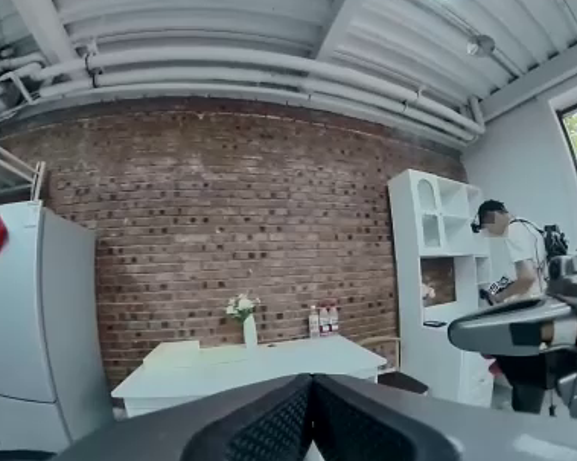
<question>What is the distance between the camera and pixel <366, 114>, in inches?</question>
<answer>76 in</answer>
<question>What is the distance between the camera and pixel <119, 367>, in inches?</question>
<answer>45 in</answer>
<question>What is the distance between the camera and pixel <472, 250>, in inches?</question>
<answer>64 in</answer>
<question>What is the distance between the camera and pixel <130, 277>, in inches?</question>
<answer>51 in</answer>
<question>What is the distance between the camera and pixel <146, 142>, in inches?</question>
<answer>59 in</answer>
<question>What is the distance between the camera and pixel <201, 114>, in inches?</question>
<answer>65 in</answer>
